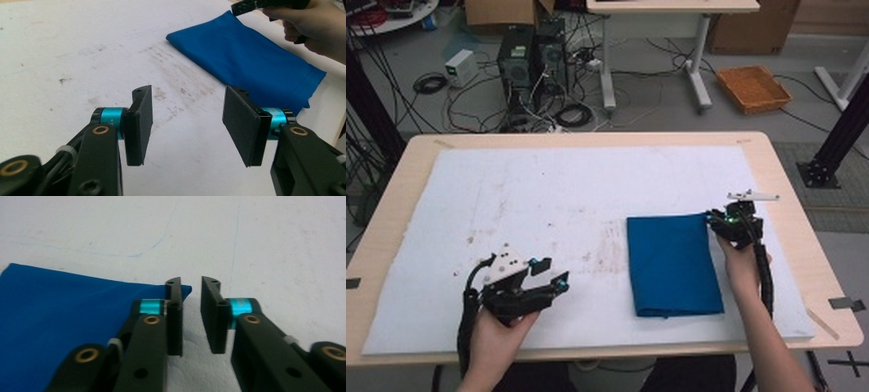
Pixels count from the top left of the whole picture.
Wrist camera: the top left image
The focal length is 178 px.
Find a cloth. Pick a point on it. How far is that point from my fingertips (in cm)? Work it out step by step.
Where the fingertips would meet: pixel (188, 101), depth ≈ 11.2 cm
Cloth: pixel (244, 61), depth ≈ 29.4 cm
Ahead = object depth - fingertip depth = 29.4 - 11.2 = 18.2 cm
Right of the fingertips ≈ 10.9 cm
Down from the fingertips ≈ -6.3 cm
Distance = sqrt(ahead^2 + right^2 + down^2) = sqrt(18.2^2 + 10.9^2 + (-6.3)^2) = 22.1 cm
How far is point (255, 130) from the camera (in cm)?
7.7
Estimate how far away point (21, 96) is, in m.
0.187
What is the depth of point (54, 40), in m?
0.262
